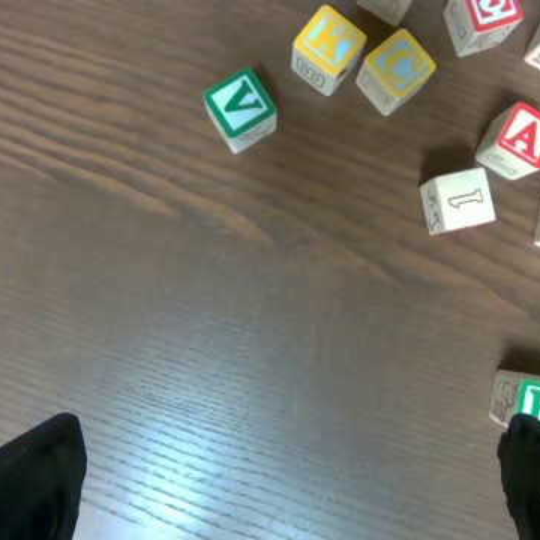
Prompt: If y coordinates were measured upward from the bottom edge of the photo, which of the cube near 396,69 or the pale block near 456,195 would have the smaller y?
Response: the pale block

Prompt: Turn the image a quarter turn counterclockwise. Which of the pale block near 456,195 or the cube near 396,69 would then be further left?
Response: the cube

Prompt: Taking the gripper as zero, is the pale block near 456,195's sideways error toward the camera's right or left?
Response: right

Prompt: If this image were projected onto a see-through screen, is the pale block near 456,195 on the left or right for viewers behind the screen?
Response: left

